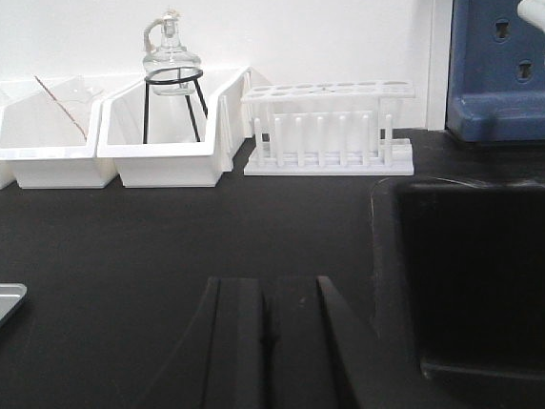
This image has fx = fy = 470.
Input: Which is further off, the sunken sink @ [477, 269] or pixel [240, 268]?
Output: The sunken sink @ [477, 269].
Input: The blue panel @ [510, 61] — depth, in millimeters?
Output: 616 millimeters.
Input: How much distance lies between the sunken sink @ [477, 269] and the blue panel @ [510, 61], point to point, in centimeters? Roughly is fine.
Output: 27 centimeters.
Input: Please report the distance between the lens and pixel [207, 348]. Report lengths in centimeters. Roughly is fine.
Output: 9 centimeters.
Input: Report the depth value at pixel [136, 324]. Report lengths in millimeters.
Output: 388 millimeters.
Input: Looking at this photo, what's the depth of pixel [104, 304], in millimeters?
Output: 415 millimeters.
